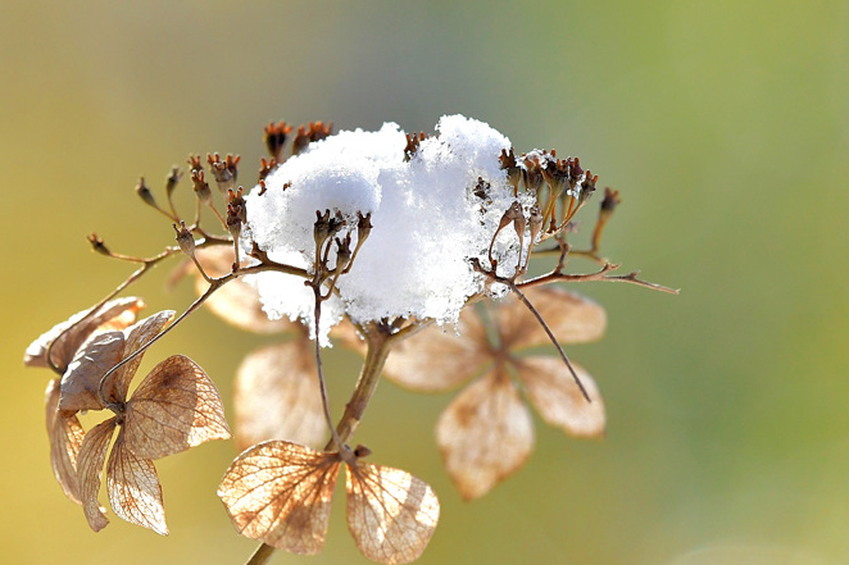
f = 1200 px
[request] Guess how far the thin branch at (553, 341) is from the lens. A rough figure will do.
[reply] 123 millimeters
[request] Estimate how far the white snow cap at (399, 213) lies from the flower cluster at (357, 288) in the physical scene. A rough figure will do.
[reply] 10 millimeters
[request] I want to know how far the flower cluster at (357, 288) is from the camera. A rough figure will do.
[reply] 136 millimeters
